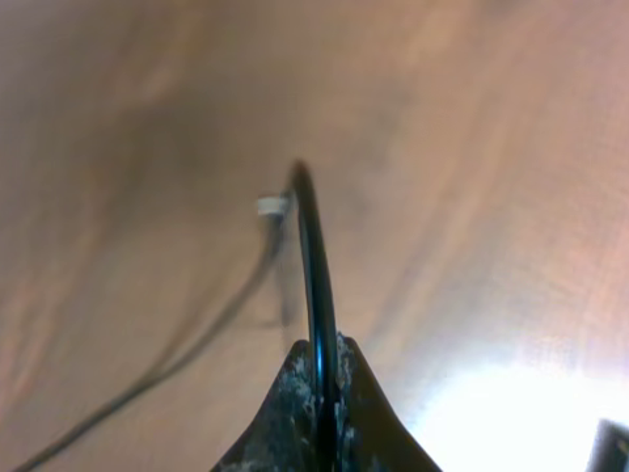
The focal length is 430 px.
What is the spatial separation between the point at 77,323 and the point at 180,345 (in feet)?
0.260

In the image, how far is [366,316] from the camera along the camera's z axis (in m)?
0.298

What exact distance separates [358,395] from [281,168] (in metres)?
0.259

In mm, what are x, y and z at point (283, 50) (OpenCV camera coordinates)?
(-24, -144, 329)

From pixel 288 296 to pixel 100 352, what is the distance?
0.469ft

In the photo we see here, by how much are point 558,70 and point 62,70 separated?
0.386 m

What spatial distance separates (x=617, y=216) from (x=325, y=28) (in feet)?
0.838

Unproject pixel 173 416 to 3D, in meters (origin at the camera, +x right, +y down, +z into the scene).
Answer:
(-0.099, 0.126, 0.298)

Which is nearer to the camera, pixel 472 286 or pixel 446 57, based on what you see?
pixel 472 286

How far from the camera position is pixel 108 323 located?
12.20 inches

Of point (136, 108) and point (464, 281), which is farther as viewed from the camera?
point (136, 108)

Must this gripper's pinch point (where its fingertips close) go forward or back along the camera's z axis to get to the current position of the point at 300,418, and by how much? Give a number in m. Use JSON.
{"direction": "back", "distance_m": 0.026}

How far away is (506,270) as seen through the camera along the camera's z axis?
296mm

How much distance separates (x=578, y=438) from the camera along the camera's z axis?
0.918ft

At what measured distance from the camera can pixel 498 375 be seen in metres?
0.288

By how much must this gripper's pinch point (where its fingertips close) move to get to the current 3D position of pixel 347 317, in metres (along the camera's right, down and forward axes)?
(0.023, 0.023, 0.204)

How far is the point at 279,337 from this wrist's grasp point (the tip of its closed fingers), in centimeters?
21.0

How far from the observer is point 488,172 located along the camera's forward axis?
1.004ft

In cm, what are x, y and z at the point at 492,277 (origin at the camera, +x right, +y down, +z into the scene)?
(12.4, 2.9, 29.6)

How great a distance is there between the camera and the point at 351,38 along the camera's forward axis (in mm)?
326

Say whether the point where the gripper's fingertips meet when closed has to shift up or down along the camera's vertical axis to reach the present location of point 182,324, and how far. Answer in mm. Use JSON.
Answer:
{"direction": "down", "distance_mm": 29}

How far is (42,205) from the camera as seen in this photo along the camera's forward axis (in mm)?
325

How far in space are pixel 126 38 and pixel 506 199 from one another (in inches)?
12.58

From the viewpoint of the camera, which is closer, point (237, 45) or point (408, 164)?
point (408, 164)

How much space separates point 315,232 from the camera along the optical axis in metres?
0.305
